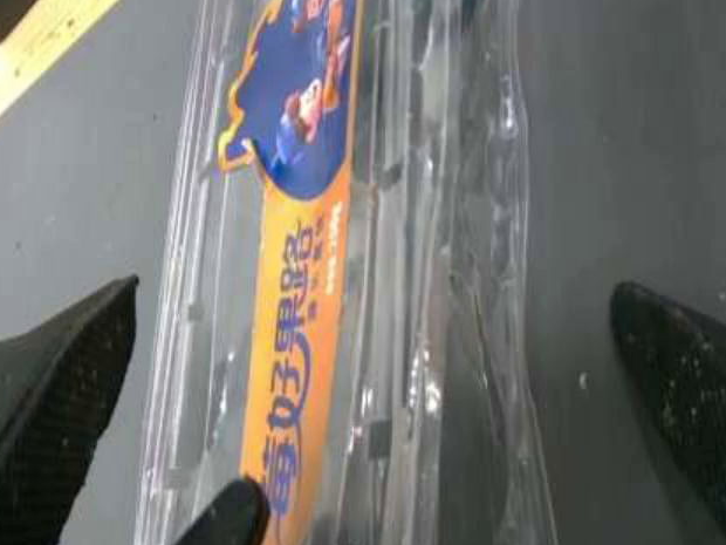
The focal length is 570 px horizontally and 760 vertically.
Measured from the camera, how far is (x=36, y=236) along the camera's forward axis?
281 millimetres

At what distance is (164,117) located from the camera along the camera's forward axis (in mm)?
237

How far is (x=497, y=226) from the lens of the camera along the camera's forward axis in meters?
0.14

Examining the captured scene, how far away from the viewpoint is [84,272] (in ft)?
0.80

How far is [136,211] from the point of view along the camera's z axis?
0.23 m

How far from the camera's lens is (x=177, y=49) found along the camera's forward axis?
0.805 feet

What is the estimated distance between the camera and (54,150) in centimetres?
30.0

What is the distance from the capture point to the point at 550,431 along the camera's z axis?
12.3cm

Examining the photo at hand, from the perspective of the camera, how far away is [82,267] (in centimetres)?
24.5
